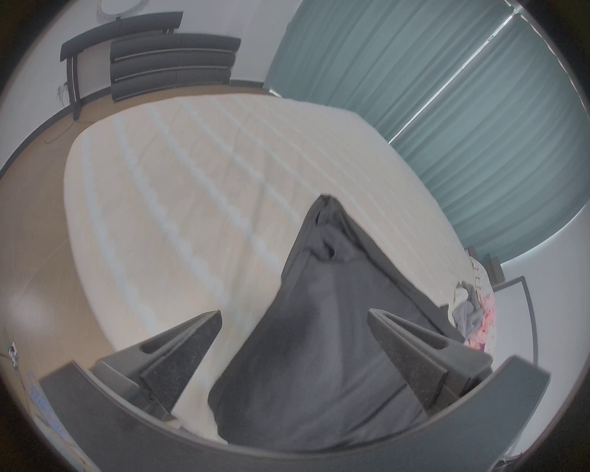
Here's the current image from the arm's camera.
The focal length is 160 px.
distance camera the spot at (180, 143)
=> 21.1 cm.
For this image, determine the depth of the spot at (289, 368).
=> 14.5 cm.
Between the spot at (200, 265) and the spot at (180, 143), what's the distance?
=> 21.5 cm.
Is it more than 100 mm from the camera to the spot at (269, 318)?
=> Yes.
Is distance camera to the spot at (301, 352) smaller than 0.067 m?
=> No.
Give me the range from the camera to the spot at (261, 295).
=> 17.5 cm.
